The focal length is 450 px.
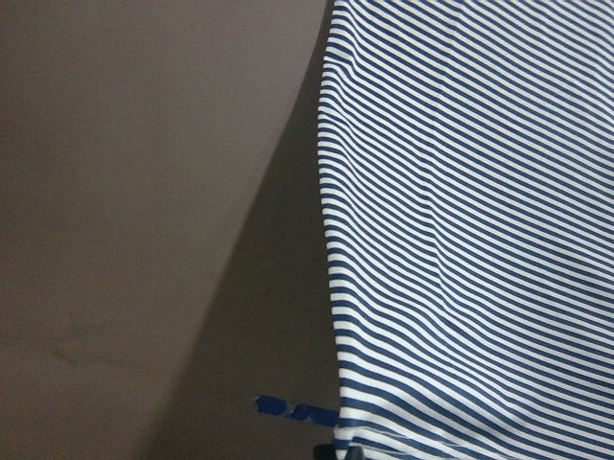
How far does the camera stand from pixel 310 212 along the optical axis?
27.5cm

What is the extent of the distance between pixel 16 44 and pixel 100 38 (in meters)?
0.042

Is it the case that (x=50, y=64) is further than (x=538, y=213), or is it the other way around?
(x=538, y=213)

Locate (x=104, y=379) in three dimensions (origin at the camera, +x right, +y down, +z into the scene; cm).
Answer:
(-11.0, 8.0, 24.1)

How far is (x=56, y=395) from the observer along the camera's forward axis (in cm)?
23.4

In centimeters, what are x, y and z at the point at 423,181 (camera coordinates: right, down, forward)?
(7.6, -3.4, 29.3)

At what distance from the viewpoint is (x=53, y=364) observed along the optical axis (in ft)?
0.770

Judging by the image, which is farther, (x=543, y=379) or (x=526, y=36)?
(x=526, y=36)

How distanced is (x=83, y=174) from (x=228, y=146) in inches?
3.17

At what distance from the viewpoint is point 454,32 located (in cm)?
31.8

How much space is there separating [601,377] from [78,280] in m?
0.327

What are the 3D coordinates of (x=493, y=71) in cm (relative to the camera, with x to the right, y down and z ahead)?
(13.5, -11.7, 32.4)

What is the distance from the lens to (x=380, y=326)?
230 millimetres

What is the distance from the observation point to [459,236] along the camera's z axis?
296 mm

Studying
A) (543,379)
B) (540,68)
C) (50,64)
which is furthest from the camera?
(540,68)

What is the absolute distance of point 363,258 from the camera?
0.244 m

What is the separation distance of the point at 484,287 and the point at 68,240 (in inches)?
9.97

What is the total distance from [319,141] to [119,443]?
20.2cm

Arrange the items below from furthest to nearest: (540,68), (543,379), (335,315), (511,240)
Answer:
1. (540,68)
2. (511,240)
3. (543,379)
4. (335,315)

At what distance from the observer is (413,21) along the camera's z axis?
1.010 feet

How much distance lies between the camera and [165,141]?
255mm

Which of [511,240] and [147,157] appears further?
[511,240]

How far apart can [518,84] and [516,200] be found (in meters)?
0.087
